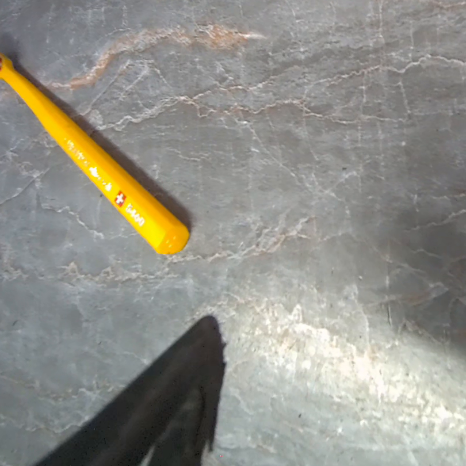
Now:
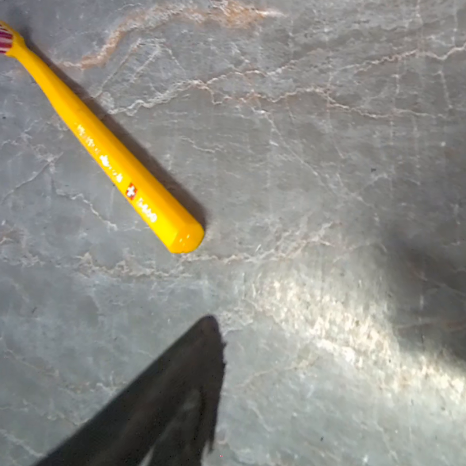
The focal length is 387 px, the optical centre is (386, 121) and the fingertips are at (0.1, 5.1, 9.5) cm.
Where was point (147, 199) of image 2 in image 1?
[135, 205]
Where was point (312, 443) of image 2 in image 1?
[291, 421]
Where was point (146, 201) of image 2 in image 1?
[135, 207]
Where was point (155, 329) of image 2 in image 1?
[140, 330]
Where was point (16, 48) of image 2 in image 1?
[5, 70]
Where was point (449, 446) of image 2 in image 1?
[413, 407]
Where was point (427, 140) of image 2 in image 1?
[390, 140]
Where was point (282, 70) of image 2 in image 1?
[263, 85]
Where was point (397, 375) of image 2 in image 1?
[367, 349]
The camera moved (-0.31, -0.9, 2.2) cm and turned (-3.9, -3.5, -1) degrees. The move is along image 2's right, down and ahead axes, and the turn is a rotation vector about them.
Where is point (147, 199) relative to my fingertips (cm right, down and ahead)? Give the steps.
Match in image 1: (135, 205)
Lens distortion: small
With the camera's turn undone = (135, 205) rotated by (3.9, 3.5, 1) degrees = (169, 171)
Shift in y = 171 − 199 = -28 px
Pixels from centre = 171 − 121 = 50 px
Depth = (focal length × move down − pixels from centre × move ahead) ÷ shift = (387 × (-0.9) − 50 × 2.2) ÷ (-28) = (-348.3 − 110) ÷ (-28) = -458.3 ÷ (-28) = 16.4 cm
Right of the camera ≈ -10.2 cm
Down from the camera ≈ 3.1 cm
Offset = (right, down, depth) − fingertips = (-10.2, 3.1, 16.4) − (0.1, 5.1, 9.5) = (-10.3, -2.0, 6.9) cm
Is that point where the fingertips would close? no
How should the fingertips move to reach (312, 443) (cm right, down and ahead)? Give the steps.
Match in image 1: (291, 421)
Lens distortion: small
With the camera's turn undone = (291, 421) rotated by (3.9, 3.5, 1) degrees = (315, 376)
Shift in y = 376 − 443 = -67 px
Pixels from centre = 376 − 121 = 255 px
Depth = (focal length × move down − pixels from centre × move ahead) ÷ shift = (387 × (-0.9) − 255 × 2.2) ÷ (-67) = (-348.3 − 561) ÷ (-67) = -909.3 ÷ (-67) = 13.6 cm
Right of the camera ≈ -2.6 cm
Down from the camera ≈ 10.6 cm
Offset = (right, down, depth) − fingertips = (-2.6, 10.6, 13.6) − (0.1, 5.1, 9.5) = (-2.7, 5.5, 4.1) cm
Is that point where the fingertips would close? no
